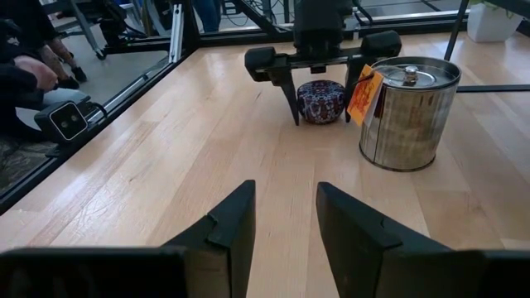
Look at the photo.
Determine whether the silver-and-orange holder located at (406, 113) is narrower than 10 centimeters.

Yes

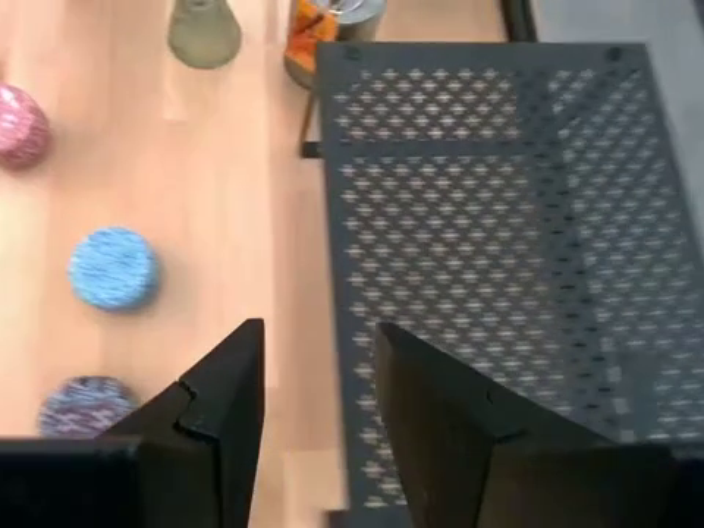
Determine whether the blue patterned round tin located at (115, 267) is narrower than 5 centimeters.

No

